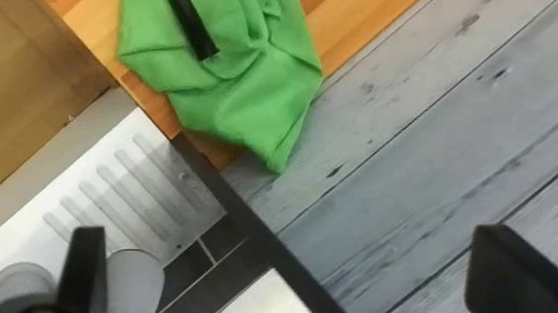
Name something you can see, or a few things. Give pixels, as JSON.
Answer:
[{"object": "tap nozzle", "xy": [133, 293]}]

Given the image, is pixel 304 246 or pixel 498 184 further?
pixel 304 246

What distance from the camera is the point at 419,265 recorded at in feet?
1.171

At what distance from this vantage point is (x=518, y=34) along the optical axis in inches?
17.39

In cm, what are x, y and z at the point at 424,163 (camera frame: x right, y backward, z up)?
(8.2, -40.8, -0.5)

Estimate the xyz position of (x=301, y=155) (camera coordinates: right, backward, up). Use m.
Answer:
(0.015, -0.480, 0.001)

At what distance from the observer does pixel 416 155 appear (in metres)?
0.417

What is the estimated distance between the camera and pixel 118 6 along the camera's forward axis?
45.9cm

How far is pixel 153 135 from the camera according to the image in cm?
50.4

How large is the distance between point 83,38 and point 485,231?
36.3 centimetres

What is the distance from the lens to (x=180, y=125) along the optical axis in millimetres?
508

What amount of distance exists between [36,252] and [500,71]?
0.346 metres

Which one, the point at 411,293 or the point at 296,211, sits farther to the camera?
the point at 296,211

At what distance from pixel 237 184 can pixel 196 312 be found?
0.098m

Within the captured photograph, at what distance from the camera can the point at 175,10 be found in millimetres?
464

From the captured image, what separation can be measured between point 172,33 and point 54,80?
145mm

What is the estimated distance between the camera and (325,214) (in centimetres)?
42.3

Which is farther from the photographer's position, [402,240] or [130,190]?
[130,190]
